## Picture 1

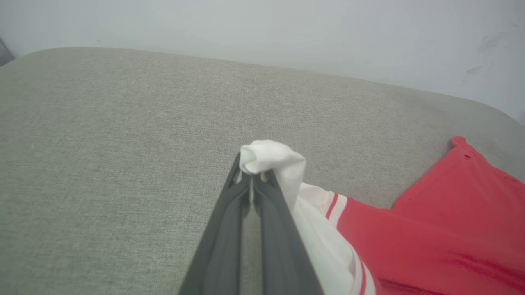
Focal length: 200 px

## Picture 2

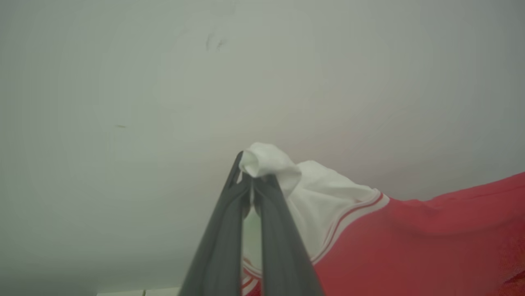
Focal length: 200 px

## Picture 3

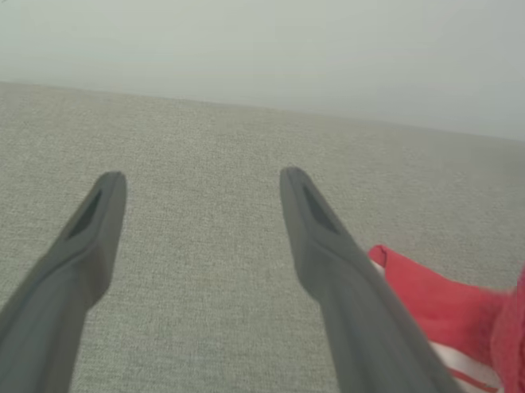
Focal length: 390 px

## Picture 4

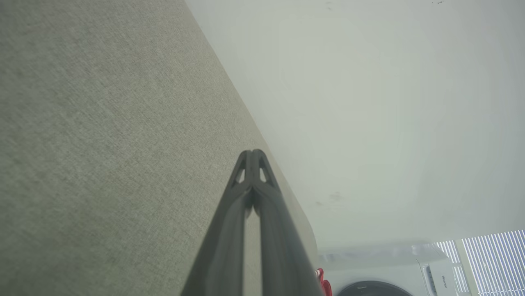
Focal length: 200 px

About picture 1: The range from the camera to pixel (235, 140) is 23.3 centimeters.
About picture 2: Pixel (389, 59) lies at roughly 24.2 centimeters from the camera.
